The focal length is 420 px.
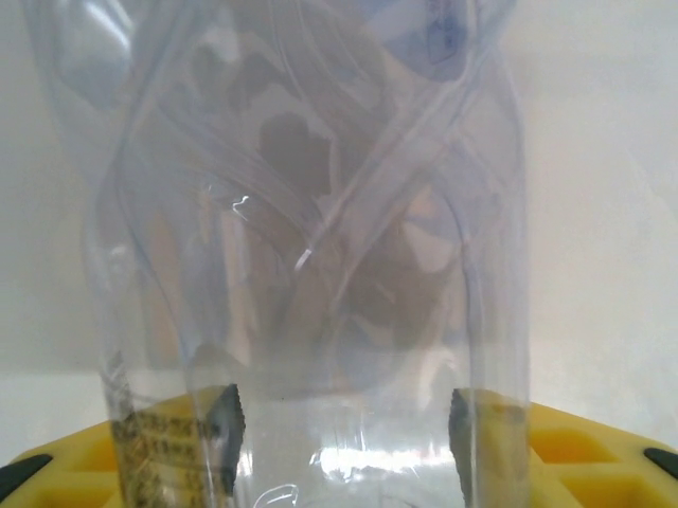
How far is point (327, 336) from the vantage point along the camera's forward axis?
0.313 feet

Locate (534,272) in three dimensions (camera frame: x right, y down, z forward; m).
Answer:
(0.049, 0.005, 0.104)

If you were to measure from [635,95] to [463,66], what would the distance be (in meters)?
0.043

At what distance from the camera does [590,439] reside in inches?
2.61

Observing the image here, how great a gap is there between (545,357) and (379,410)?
46 millimetres

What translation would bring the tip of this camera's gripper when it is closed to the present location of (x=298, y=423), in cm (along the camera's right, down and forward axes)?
(-1.1, 0.6, 0.6)

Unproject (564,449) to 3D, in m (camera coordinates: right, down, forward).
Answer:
(0.038, 0.034, 0.071)

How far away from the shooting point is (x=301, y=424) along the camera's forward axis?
0.325ft

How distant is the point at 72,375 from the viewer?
10.2cm

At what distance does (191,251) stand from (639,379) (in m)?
0.121

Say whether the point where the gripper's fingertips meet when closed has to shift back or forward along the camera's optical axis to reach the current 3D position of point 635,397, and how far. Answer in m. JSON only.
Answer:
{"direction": "forward", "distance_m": 0.019}

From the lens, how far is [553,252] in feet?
0.339

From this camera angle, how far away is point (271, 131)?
90mm

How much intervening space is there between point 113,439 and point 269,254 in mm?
44

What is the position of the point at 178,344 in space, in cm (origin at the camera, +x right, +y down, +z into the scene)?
(-3.7, 2.1, 9.6)

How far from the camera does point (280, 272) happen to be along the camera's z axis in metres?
0.092

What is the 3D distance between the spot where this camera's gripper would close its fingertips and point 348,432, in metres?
0.011

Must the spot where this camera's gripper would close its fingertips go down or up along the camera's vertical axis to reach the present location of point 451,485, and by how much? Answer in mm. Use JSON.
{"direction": "down", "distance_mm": 24}

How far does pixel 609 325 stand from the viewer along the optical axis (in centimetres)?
10.8

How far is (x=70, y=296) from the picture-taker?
0.098 meters

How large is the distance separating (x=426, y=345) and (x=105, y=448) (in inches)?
2.72

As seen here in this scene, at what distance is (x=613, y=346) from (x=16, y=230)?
151 millimetres
